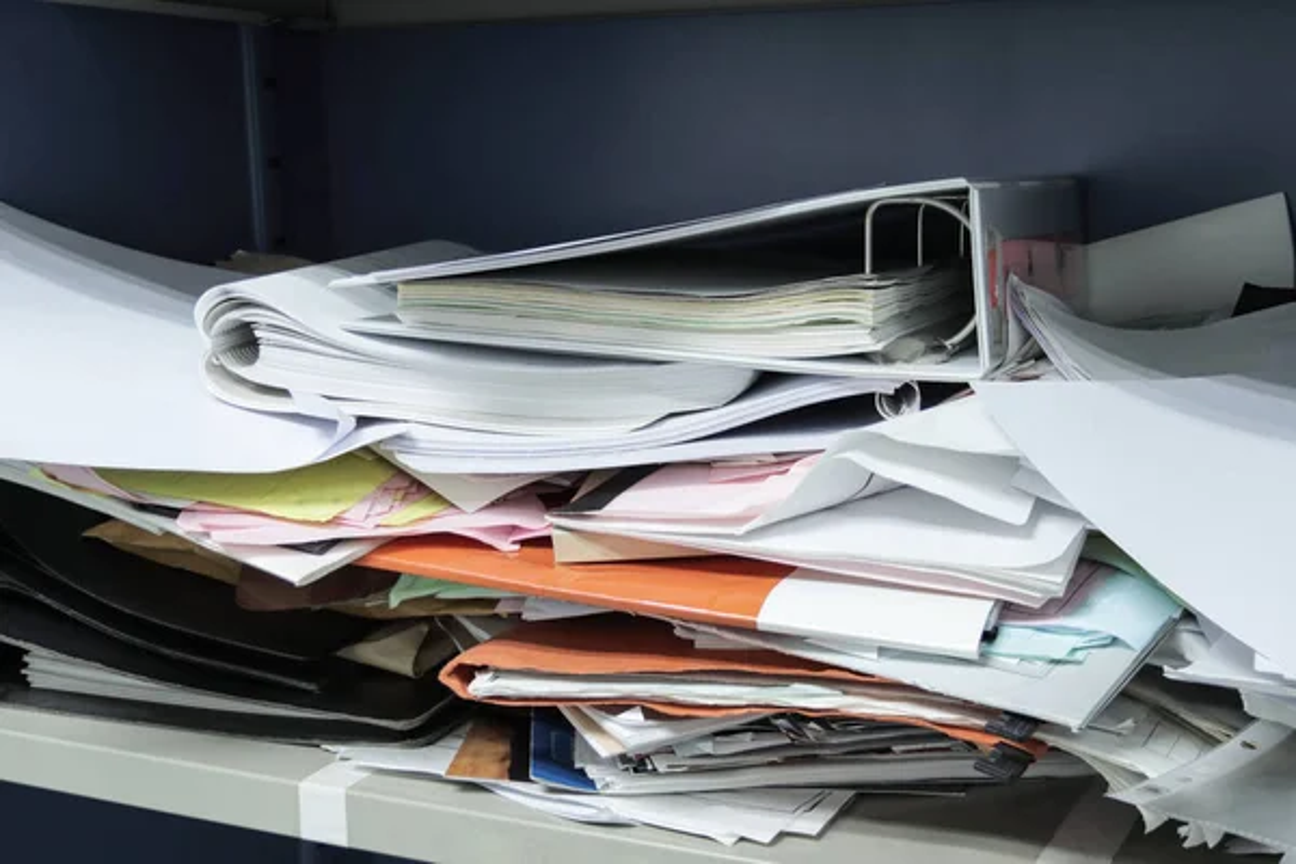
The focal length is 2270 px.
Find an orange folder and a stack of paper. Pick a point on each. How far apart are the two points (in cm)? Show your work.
Orange folder: pixel (662, 659), depth ~ 84.8 cm
Stack of paper: pixel (690, 305), depth ~ 86.1 cm
Offset across the image ~ 13.3 cm
Depth offset = 86.1 - 84.8 = 1.3 cm
Straight-line distance = sqrt(offset across the image**2 + depth offset**2) = sqrt(13.3**2 + 1.3**2) = 13.4 cm
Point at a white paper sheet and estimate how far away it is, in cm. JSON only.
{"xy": [903, 541], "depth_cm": 81.7}
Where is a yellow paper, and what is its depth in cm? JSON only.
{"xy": [268, 487], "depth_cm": 91.1}
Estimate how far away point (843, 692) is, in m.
0.818
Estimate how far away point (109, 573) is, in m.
0.975
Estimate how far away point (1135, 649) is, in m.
0.791
